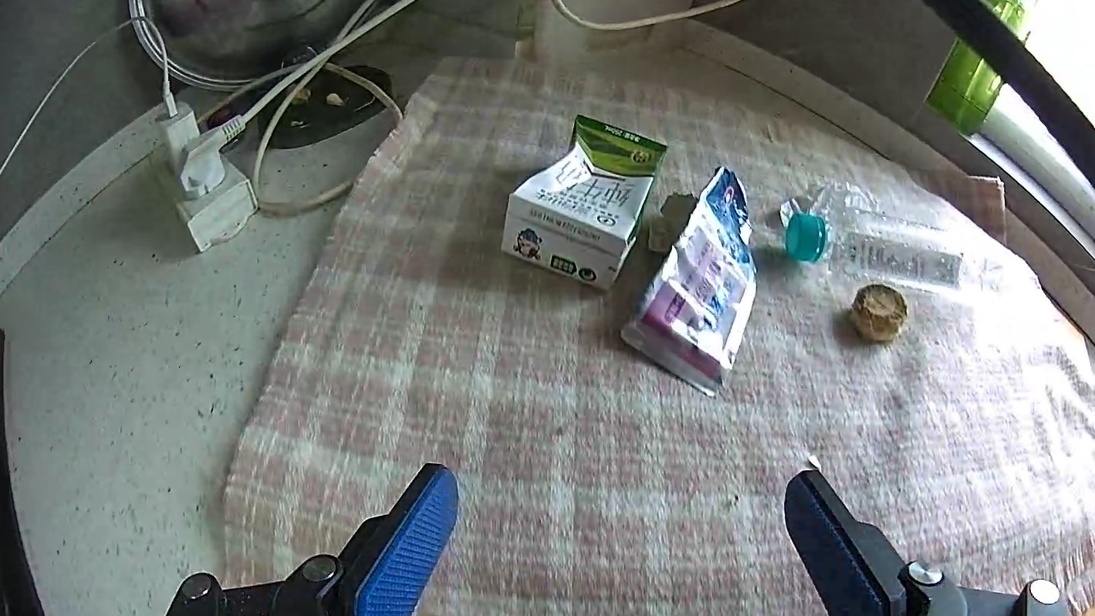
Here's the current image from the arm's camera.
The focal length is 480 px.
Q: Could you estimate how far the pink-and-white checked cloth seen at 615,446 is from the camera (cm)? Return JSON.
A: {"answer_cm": 20.7}
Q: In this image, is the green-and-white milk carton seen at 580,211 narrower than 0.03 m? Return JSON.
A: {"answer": false}
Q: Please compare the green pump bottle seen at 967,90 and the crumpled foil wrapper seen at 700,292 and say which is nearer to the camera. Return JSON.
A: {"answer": "crumpled foil wrapper"}
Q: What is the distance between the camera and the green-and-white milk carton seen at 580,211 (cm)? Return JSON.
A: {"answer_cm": 23.1}
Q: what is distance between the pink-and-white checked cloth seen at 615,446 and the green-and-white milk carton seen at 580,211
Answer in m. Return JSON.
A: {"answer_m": 0.115}
